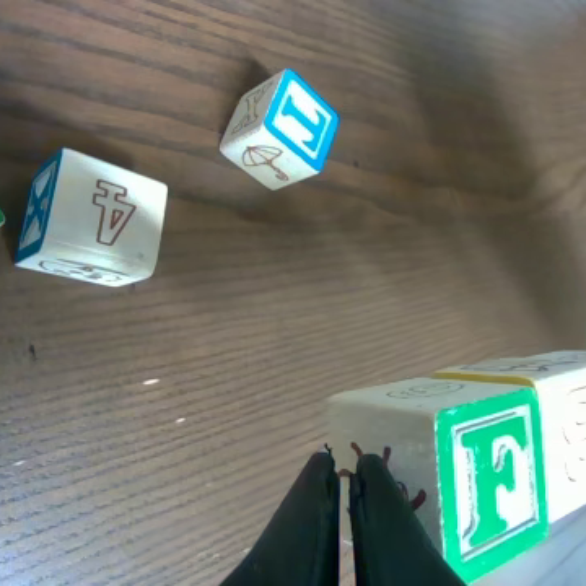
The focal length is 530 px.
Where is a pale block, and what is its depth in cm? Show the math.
Location: (91, 230)
Edge pixels: (27, 204), (159, 233)
Span in pixels = sqrt((159 - 27)^2 + (233 - 204)^2) = 135 px
True span: about 3.7 cm
Depth = focal length * true span / span in pixels = 530 * 3.7 / 135 = 14.5 cm
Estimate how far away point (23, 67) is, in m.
0.161
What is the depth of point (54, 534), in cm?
15.5
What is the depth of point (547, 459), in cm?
10.3
